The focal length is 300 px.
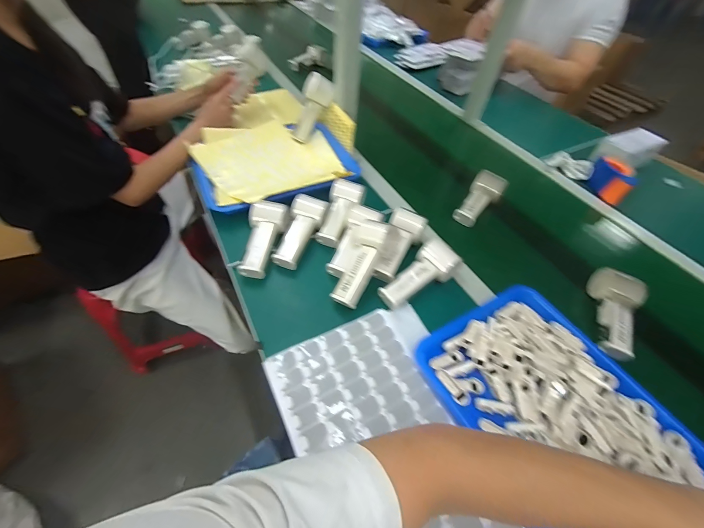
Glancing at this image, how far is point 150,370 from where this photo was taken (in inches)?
43.90

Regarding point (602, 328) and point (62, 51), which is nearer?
point (602, 328)

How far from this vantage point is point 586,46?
1.042 metres

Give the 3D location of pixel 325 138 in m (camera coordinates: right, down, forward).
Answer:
(-0.067, -0.317, 0.765)

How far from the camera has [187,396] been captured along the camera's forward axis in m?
1.159

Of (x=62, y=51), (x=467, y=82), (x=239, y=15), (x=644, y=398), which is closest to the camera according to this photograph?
(x=644, y=398)

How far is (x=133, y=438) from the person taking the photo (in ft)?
3.559

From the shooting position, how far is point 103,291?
0.765 metres

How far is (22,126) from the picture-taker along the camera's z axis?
1.973ft

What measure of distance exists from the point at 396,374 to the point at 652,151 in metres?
0.891

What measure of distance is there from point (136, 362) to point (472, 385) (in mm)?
1175

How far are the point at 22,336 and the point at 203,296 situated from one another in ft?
3.019

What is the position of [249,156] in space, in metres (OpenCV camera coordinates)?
(-0.234, -0.246, 0.692)

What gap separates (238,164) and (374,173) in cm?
31.9

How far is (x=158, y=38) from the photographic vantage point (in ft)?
4.098

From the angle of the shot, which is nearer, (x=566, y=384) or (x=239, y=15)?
(x=566, y=384)

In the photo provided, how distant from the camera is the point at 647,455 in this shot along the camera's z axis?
373mm

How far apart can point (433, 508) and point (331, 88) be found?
764 millimetres

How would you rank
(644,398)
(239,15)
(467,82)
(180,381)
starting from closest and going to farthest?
(644,398) < (467,82) < (180,381) < (239,15)

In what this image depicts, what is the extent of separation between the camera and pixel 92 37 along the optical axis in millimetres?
1329

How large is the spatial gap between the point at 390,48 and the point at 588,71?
748 millimetres

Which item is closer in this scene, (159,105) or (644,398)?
(644,398)

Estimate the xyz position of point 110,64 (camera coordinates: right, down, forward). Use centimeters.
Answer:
(-113.2, -93.2, 141.3)
